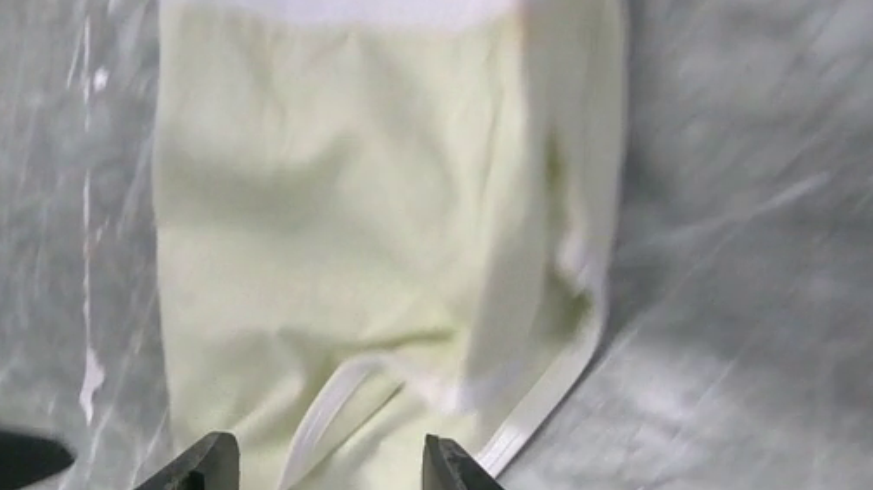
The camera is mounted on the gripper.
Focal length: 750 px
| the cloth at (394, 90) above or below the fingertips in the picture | above |
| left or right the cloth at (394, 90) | right |
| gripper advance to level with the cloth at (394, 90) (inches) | 3 |
